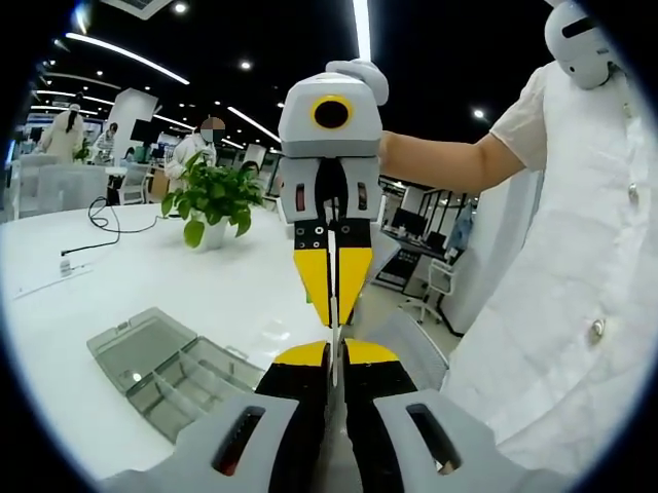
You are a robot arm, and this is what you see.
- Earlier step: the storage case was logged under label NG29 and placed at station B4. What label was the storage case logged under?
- NG29
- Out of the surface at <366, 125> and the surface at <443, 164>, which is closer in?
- The surface at <366, 125>
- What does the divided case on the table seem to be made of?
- It seems to be made of see-through plastic.
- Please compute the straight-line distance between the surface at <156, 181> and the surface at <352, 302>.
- ~194.3 inches
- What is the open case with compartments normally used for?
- It is used for storing and sorting small items.
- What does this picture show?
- A person in white clothing holds a gripper with yellow-tipped jaws facing the camera's own gripper, beside a white table in an office.
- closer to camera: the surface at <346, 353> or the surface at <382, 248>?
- The surface at <346, 353>
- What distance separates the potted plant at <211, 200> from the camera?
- ~23.0 inches
